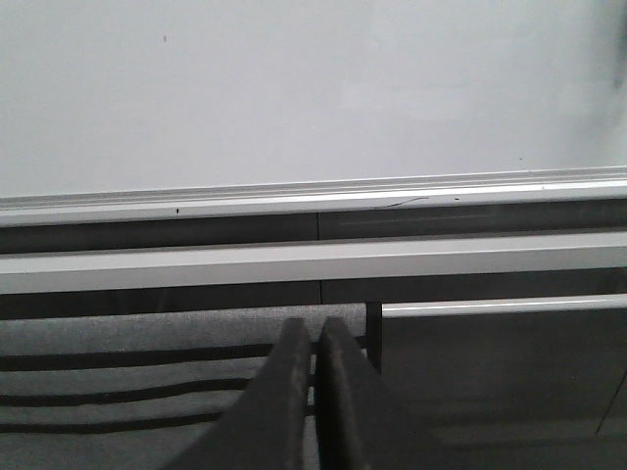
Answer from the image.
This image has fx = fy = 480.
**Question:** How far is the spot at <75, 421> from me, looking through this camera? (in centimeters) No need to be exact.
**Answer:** From the lens, the spot at <75, 421> is about 41 centimeters away.

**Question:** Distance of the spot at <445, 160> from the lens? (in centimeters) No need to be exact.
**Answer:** The distance from the camera to the spot at <445, 160> is 28 centimeters.

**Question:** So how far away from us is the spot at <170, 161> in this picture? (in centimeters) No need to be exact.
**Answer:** Along the camera's viewing axis, the spot at <170, 161> is 28 centimeters out.

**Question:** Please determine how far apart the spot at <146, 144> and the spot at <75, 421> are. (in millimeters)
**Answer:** In the real scene, the spot at <146, 144> and the spot at <75, 421> are separated by 276 millimeters, point to point.

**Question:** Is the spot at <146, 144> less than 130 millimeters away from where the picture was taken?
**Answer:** Nope.

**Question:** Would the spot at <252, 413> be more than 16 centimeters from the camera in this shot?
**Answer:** Nope.

